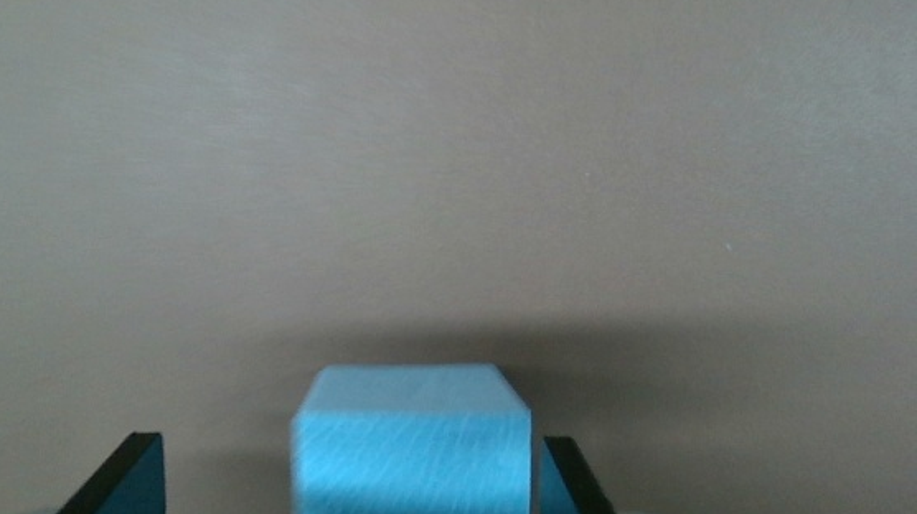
how far to the blue block at (413, 480) from the fingertips
In cm, please. Roughly is fine. Number only.
Answer:
3
